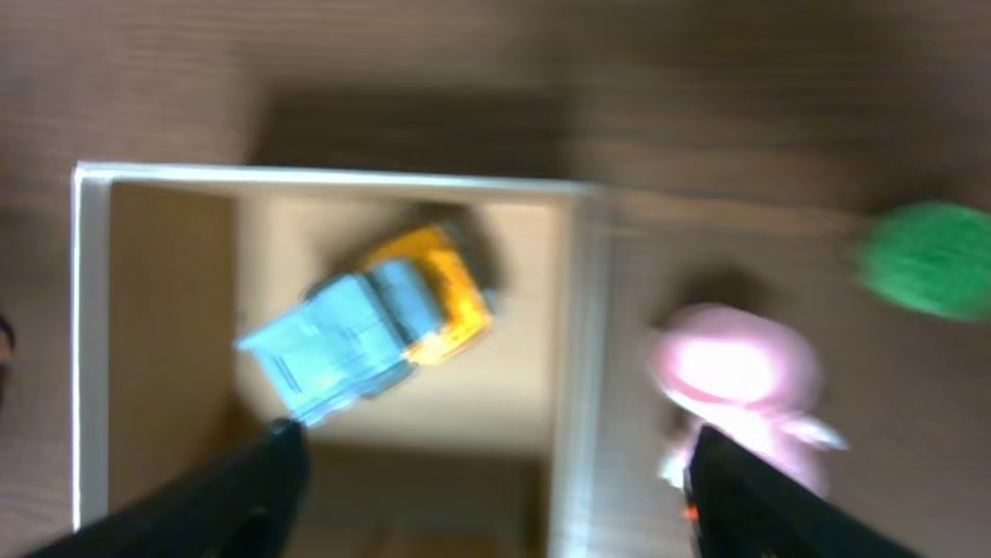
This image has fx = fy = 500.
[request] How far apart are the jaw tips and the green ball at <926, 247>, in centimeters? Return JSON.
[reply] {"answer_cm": 25.4}
